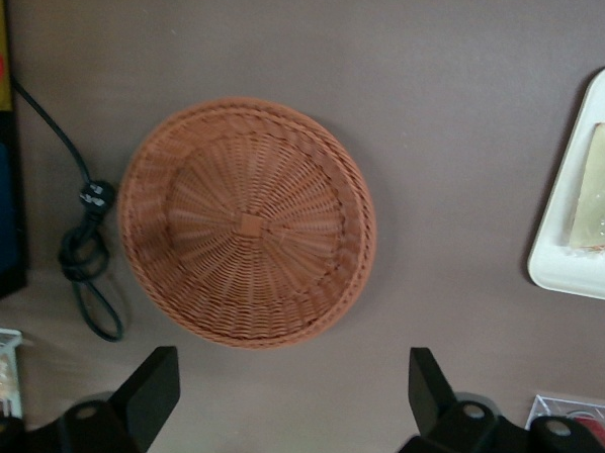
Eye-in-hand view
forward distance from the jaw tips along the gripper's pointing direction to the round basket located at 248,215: 31.8 centimetres.
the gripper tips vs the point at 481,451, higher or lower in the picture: Higher.
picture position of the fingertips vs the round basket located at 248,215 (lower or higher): Lower.
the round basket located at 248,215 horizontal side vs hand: Left.
